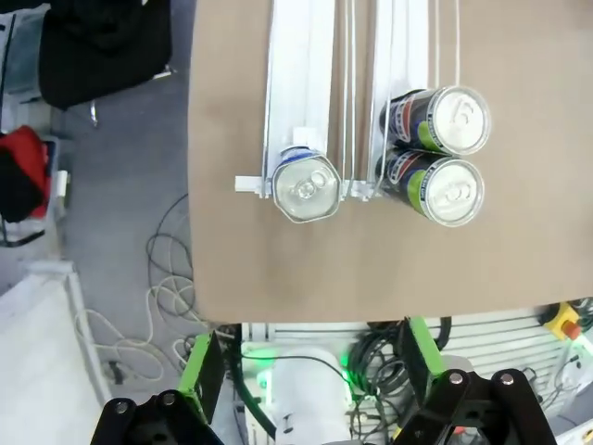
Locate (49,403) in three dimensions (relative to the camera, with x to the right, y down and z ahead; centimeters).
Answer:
(-111.6, 71.9, 104.3)

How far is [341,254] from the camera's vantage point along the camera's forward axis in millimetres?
410

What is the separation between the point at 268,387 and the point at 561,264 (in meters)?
0.574

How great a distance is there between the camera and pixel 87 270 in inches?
52.41

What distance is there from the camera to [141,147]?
1214 millimetres

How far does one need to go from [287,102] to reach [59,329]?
151.6cm

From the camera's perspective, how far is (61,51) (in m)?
0.691

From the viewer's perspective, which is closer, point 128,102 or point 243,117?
point 243,117

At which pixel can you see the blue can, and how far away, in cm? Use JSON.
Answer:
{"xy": [306, 188], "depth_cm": 24.2}

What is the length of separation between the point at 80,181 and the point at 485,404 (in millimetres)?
1562

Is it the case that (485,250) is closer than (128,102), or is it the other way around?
(485,250)

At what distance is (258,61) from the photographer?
0.334 metres

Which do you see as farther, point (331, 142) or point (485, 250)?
point (485, 250)

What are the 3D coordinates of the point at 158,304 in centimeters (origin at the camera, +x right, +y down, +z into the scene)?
(-65.2, 29.0, 140.0)

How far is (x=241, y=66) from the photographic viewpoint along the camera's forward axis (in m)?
0.334

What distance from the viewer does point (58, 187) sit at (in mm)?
1084

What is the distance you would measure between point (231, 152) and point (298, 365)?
15.20 inches

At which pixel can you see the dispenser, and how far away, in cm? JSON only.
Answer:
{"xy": [301, 75], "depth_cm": 33.8}

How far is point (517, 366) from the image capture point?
2.273 feet

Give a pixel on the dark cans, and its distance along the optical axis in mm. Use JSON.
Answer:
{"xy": [417, 177], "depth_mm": 257}
